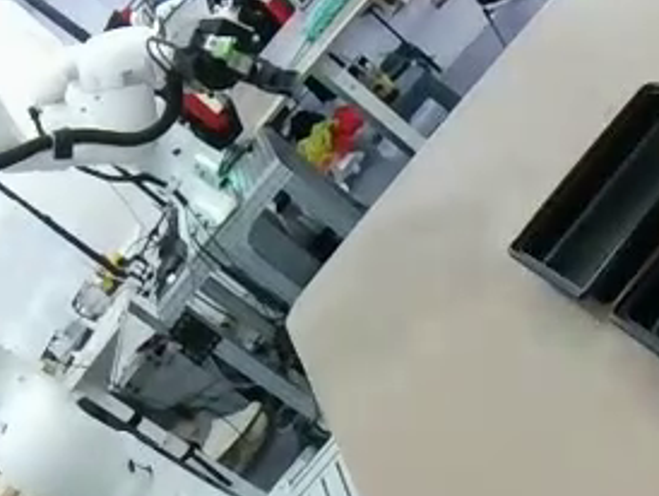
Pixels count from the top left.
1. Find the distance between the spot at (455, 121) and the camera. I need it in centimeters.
110.9 cm, roughly.
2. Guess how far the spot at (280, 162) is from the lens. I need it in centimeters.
It's 263.7 cm away.
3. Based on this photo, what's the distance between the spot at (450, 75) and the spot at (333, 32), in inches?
Roughly 84.0 in in a straight line.
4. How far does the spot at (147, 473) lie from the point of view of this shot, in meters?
It's about 0.975 m away.
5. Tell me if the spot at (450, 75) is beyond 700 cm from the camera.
no
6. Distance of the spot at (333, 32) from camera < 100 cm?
no
